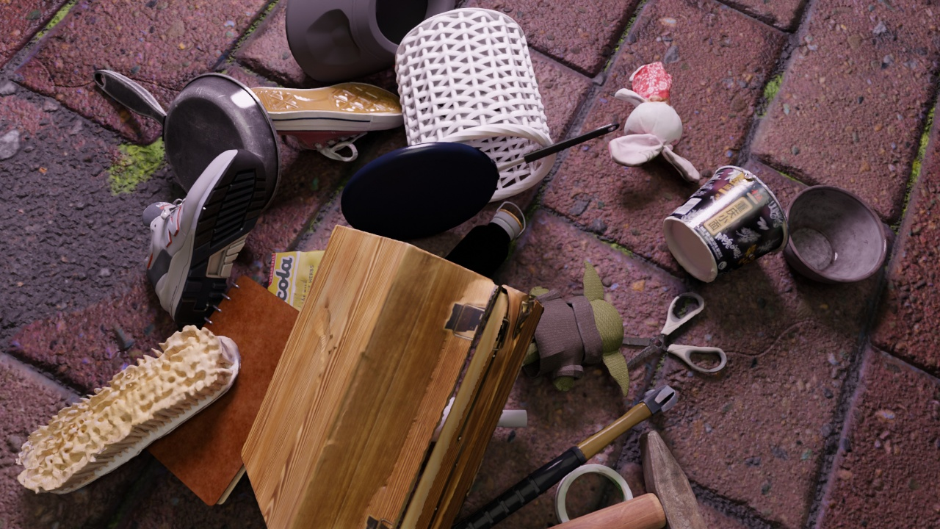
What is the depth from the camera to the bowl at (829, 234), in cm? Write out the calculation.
Opposite edges: (784, 248), (886, 248)
True span across the line of sight ≈ 14.4 cm
Apparent span = 886 - 784 = 102 px
Focal length ≈ 670 px
Distance = focal length * true span / apparent span = 670 * 14.4 / 102 = 94.6 cm
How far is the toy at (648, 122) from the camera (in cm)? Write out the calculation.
Opposite edges: (655, 61), (690, 182)
True span across the line of sight ≈ 18.5 cm
Apparent span = sqrt((690 - 655)^2 + (182 - 61)^2) = 126 px
Distance = focal length * true span / apparent span = 670 * 18.5 / 126 = 98.4 cm
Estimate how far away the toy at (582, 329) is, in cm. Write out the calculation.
Opposite edges: (532, 288), (625, 395)
True span across the line of sight ≈ 18.1 cm
Apparent span = sqrt((625 - 532)^2 + (395 - 288)^2) = 142 px
Distance = focal length * true span / apparent span = 670 * 18.1 / 142 = 85.4 cm
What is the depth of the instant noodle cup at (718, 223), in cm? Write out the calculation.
Opposite edges: (685, 270), (770, 189)
True span across the line of sight ≈ 15.9 cm
Apparent span = sqrt((770 - 685)^2 + (270 - 189)^2) = 117 px
Distance = focal length * true span / apparent span = 670 * 15.9 / 117 = 91.1 cm
